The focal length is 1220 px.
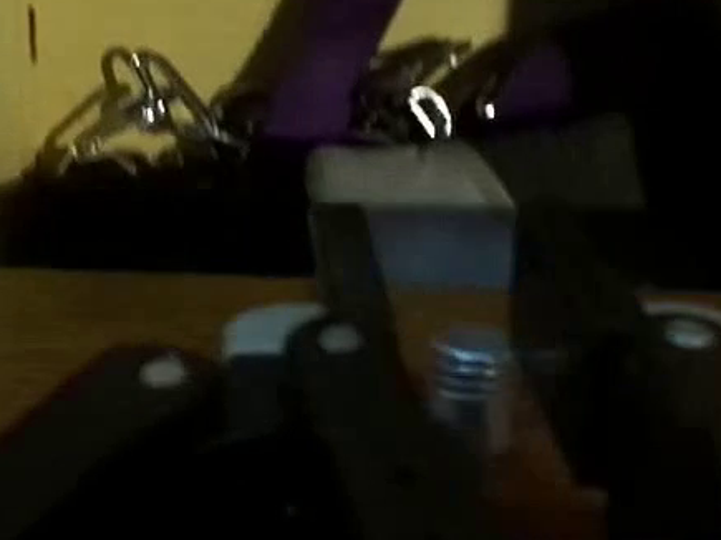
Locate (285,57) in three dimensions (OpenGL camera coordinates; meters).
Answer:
(-0.026, 0.076, -0.426)

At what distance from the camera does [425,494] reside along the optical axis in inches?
3.86

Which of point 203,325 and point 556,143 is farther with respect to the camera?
point 556,143

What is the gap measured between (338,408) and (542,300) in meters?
0.052

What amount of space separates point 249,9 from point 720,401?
0.329m

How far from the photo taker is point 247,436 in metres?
0.121

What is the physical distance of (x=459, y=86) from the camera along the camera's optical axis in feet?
1.356

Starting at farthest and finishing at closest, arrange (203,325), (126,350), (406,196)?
(406,196) → (203,325) → (126,350)

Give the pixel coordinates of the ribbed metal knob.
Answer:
(468, 365)

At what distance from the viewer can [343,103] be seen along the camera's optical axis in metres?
0.411

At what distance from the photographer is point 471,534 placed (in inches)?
3.71

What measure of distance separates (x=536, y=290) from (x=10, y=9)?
29.2cm

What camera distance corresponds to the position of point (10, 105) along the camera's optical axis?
40.7cm

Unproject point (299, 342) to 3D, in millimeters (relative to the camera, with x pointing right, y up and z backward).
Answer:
(-7, -7, -130)

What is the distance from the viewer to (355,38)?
413mm

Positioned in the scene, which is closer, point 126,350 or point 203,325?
point 126,350

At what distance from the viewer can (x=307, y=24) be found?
0.412m
